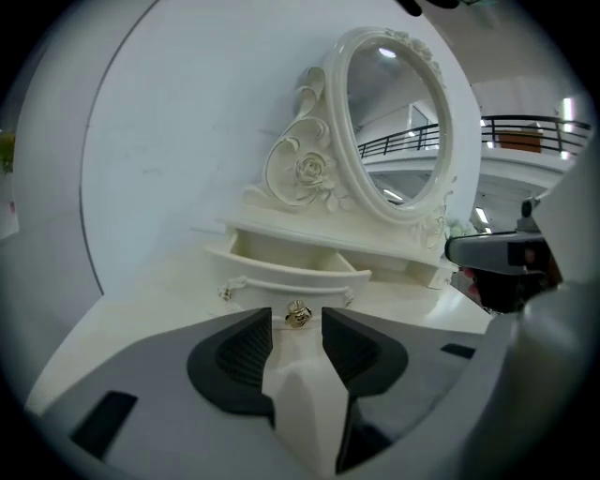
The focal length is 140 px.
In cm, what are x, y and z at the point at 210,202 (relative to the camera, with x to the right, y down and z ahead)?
(-19.4, -8.1, 27.1)

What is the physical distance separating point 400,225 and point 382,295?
0.715ft

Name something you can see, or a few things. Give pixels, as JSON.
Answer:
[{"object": "mirror", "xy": [394, 121]}]

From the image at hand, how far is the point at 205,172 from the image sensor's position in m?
0.251

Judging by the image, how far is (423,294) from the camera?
310mm

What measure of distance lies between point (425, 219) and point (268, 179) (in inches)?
19.77

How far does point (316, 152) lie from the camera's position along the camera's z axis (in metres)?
0.248

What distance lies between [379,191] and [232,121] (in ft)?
1.237

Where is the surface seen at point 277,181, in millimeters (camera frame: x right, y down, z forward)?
(-44, -110, 251)

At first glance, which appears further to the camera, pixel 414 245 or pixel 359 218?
pixel 414 245

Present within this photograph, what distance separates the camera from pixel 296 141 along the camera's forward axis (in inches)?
9.27

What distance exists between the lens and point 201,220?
277mm

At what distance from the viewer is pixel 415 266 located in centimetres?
40.6

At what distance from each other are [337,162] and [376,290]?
0.288 metres

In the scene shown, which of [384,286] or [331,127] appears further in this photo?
[384,286]

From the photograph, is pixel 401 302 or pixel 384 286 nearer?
pixel 401 302

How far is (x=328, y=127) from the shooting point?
231 mm

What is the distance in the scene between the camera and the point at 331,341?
3.35 inches
